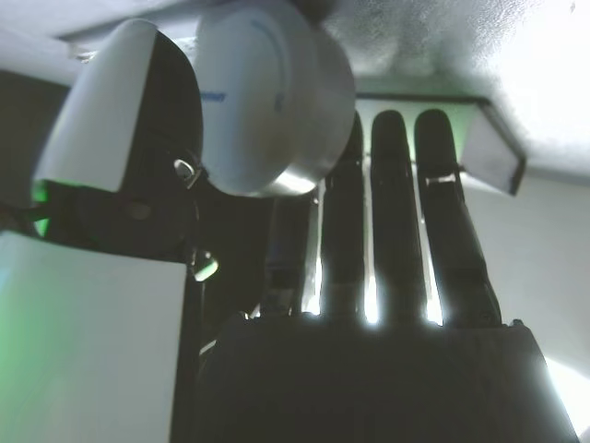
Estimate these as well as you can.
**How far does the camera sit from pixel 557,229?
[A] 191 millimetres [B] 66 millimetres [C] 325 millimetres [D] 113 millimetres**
C

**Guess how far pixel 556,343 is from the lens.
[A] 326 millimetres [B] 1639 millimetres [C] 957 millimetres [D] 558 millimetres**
A

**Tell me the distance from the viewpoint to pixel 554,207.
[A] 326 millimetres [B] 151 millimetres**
A

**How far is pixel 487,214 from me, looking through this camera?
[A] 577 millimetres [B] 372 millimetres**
B

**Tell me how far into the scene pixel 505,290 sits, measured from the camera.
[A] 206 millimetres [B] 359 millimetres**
B

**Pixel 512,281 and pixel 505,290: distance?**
13 millimetres

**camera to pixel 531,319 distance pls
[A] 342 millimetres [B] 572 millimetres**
A

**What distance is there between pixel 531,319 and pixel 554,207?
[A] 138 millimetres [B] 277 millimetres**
A

